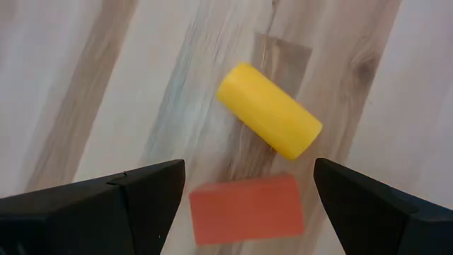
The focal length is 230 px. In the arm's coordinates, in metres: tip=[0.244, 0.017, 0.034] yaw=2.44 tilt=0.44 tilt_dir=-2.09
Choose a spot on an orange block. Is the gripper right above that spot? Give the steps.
Orange block: at (249, 209)
Spot straight below the gripper: (249, 162)
Offset right in the image ≈ 0.000 m
Offset up in the image ≈ -0.025 m
Image right, in the arm's axes = (cos(yaw), sin(yaw)) = (cos(2.44), sin(2.44)) = (-0.764, 0.645)
Image up, in the arm's axes = (-sin(yaw), cos(yaw)) = (-0.645, -0.764)
Move = offset right * image right + offset up * image up = 0.000 * (-0.764, 0.645) + (-0.025) * (-0.645, -0.764) = (0.016, 0.019) m
Goal = tip + move = (0.244, 0.017) + (0.016, 0.019) = (0.260, 0.036) m
Distance to move = sqrt(0.016^2 + 0.019^2) = 0.025 m
Lined up (within 0.02 m)? 0.025 >= 0.02, so no
